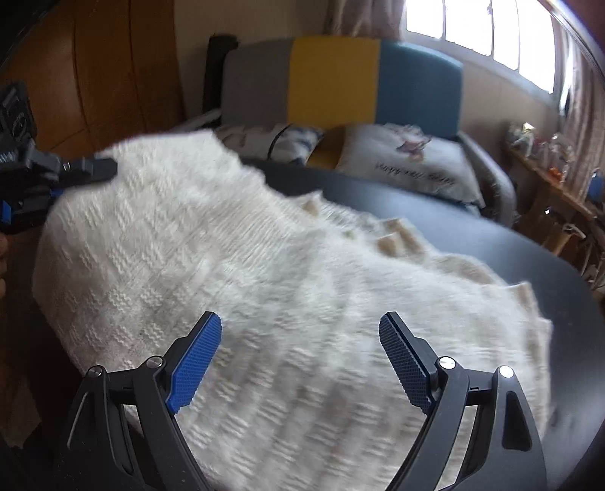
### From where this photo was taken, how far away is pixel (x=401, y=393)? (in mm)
114 millimetres

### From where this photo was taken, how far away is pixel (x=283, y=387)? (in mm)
124 millimetres

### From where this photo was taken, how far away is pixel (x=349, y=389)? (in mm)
121 millimetres

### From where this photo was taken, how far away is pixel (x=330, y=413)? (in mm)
113 millimetres

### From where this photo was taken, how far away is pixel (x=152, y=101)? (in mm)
1037 millimetres

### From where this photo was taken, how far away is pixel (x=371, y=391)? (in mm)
118 millimetres

